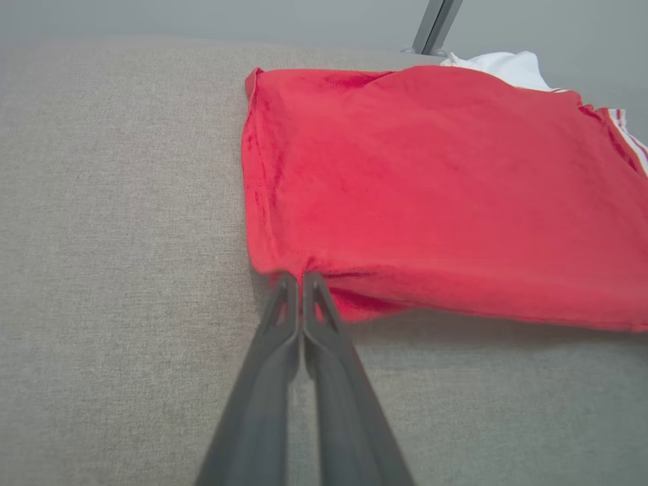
Question: Find the distance between the red garment at (448, 190) and the camera.
Answer: 0.269m.

Question: What's the depth of point (187, 377) in this frame?
Answer: 0.178m.

Question: Say the depth of point (43, 449).
Answer: 0.148m.

Question: Determine whether point (92, 350) or point (516, 260) is closer to the camera.
Answer: Point (92, 350).

